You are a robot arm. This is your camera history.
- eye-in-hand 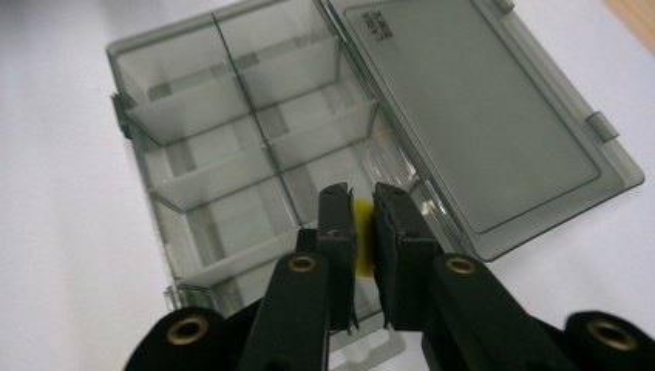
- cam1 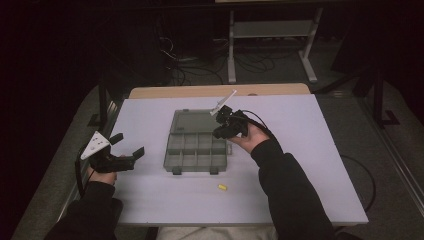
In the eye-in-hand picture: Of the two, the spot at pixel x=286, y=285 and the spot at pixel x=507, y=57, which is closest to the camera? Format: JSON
{"answer": "spot at pixel x=286, y=285"}
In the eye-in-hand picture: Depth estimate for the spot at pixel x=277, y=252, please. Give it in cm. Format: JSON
{"answer_cm": 18.3}
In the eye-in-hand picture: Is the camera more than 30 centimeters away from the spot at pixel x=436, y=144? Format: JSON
{"answer": false}
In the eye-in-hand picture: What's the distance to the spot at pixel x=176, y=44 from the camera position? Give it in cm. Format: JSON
{"answer_cm": 20.8}
